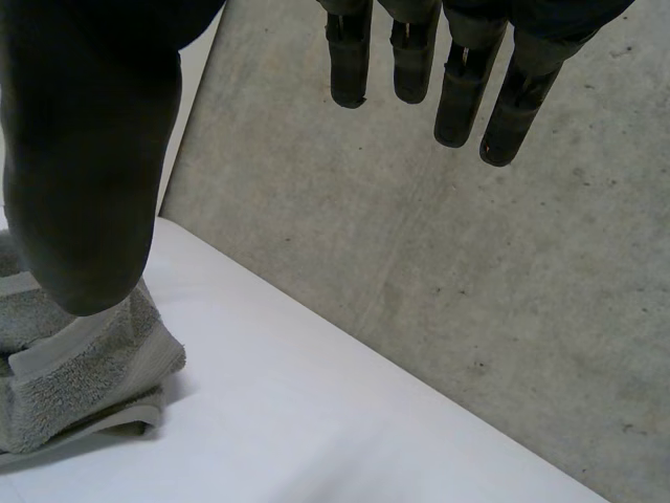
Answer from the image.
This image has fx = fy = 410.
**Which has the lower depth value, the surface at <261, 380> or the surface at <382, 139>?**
The closer one is the surface at <261, 380>.

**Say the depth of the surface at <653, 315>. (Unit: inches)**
Somewhere near 21.6 inches.

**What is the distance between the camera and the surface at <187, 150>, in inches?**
The surface at <187, 150> sits about 37.8 inches away.

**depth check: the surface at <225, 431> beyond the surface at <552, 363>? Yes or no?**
no

